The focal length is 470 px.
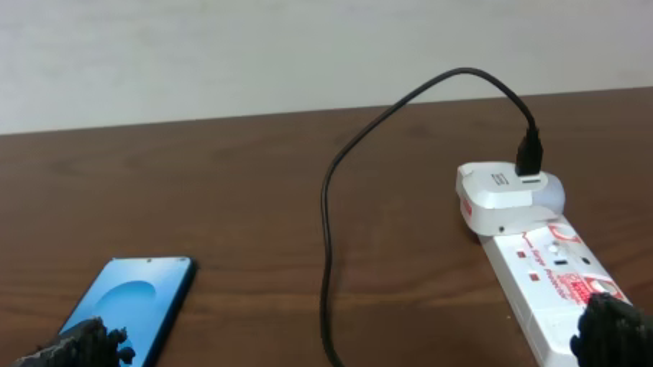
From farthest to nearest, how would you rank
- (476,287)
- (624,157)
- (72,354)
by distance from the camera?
(624,157) > (476,287) > (72,354)

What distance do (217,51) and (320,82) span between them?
131mm

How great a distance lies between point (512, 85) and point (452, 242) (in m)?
0.310

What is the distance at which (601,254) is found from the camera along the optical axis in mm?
342

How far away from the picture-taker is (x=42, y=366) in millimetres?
75

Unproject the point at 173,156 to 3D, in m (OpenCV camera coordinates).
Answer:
(-0.176, -0.032, 0.536)

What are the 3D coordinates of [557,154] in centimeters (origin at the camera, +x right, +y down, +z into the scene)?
(23.3, -2.9, 46.8)

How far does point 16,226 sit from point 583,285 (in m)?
0.478

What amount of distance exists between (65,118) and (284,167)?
1.100 feet

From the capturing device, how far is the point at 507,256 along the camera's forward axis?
0.315 meters

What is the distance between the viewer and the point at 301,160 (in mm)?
505

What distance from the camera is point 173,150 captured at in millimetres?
550

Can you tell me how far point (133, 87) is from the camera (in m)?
0.595

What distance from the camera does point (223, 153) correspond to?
533 millimetres

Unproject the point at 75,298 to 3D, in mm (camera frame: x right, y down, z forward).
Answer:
(-190, 87, 352)

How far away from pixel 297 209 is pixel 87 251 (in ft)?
0.603

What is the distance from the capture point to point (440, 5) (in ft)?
1.774

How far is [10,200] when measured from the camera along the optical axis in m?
0.483

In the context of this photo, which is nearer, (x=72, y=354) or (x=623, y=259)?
(x=72, y=354)

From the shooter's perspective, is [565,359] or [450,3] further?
[450,3]

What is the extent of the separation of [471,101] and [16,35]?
0.568 m

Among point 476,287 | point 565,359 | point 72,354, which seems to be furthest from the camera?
point 476,287
